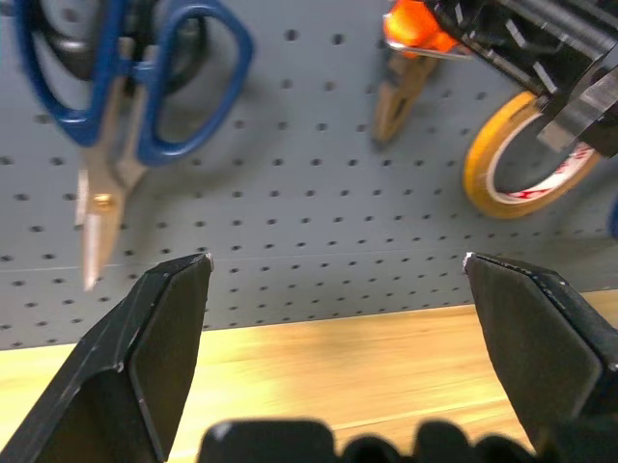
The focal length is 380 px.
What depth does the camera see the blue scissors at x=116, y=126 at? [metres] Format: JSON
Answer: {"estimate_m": 0.166}
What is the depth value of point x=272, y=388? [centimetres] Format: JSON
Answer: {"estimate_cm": 31.1}
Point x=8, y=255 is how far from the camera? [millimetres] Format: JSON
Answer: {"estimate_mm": 242}
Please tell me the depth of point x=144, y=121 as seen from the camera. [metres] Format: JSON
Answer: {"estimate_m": 0.166}
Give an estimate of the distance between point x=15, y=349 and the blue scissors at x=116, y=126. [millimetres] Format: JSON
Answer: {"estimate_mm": 253}
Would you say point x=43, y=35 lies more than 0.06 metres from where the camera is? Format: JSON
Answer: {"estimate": true}
